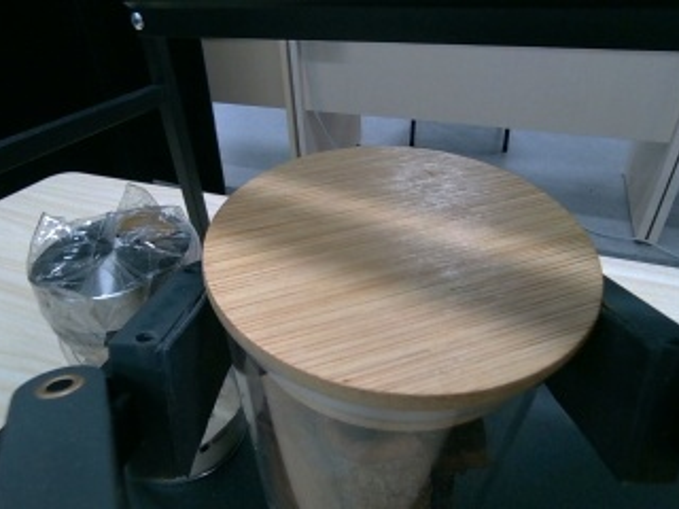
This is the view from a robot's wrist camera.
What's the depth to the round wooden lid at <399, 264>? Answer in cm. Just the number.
6.5
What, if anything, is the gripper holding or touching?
The gripper appears to be holding a clear container with a round wooden lid.
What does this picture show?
It shows a clear container with a round wooden lid between the dark jaws of a gripper, with a plastic-wrapped metallic object on a table nearby.
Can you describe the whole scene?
A clear container with a round wooden lid sits between two dark gripper jaws in the foreground. To the left, a shiny metallic cylindrical object wrapped in clear plastic stands on a light wood-grain table. A black frame crosses the view, with pale office-style furniture and a greyish-blue floor in the background.
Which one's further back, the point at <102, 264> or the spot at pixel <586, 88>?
spot at pixel <586, 88>
